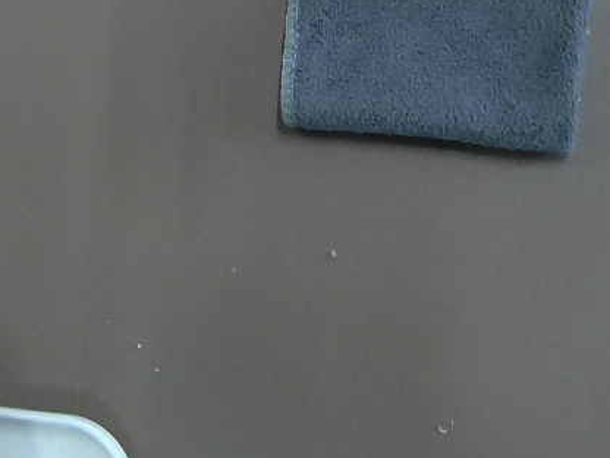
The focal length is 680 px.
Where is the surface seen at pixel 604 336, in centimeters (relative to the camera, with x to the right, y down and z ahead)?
(12.1, 4.3, 27.7)

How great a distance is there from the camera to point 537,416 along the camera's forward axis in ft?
0.920

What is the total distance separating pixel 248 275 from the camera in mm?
301

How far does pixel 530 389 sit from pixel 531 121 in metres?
0.109

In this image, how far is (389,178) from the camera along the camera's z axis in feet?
0.959

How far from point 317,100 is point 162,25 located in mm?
87

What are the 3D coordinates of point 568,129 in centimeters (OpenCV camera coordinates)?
(10.6, -4.0, 27.0)

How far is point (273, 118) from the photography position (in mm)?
301

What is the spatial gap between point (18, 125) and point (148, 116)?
0.214ft

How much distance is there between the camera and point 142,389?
30.6 cm

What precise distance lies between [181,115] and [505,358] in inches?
6.93

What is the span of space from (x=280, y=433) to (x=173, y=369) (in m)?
0.055

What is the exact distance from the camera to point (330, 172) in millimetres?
296

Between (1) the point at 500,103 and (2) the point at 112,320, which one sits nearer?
(1) the point at 500,103

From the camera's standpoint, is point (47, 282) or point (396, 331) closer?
point (396, 331)

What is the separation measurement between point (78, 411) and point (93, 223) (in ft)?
0.276

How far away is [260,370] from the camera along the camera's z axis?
0.980ft

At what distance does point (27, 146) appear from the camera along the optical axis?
0.319 meters

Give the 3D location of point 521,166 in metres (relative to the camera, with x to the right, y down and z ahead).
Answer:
(0.091, -0.026, 0.284)

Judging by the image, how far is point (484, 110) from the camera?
27.6 centimetres
